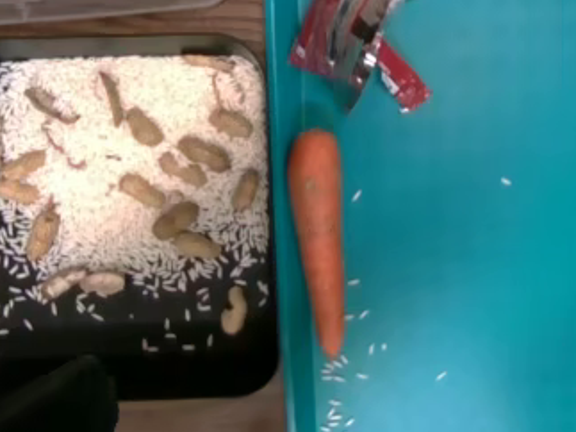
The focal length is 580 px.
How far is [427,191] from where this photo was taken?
0.32 meters

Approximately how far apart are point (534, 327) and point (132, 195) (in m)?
0.24

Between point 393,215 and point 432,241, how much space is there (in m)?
0.03

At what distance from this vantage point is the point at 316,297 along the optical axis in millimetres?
324

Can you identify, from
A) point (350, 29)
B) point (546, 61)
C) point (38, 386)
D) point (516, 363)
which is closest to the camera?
point (38, 386)

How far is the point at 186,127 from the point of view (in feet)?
1.07

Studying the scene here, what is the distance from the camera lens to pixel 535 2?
0.955 ft

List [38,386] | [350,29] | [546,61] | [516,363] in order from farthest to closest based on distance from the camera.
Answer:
[516,363] > [546,61] > [350,29] > [38,386]

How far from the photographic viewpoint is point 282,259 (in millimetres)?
325

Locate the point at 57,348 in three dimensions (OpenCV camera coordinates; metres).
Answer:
(-0.129, 0.076, 0.367)

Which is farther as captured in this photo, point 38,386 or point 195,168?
point 195,168

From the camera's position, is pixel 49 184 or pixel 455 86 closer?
pixel 455 86

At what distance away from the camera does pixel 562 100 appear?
11.80 inches

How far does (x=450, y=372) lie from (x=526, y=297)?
6.4cm

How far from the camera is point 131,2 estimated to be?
0.999ft

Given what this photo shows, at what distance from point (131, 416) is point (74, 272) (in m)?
0.09

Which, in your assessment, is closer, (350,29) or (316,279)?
(350,29)

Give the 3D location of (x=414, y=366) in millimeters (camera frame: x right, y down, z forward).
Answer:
(76, 90, 343)

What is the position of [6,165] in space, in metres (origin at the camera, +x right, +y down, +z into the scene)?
(-0.148, -0.028, 0.340)

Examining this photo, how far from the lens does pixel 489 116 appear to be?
1.007 feet

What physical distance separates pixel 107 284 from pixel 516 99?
0.25 metres

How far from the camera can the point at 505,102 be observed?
304mm

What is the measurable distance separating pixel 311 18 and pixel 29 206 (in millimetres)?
188
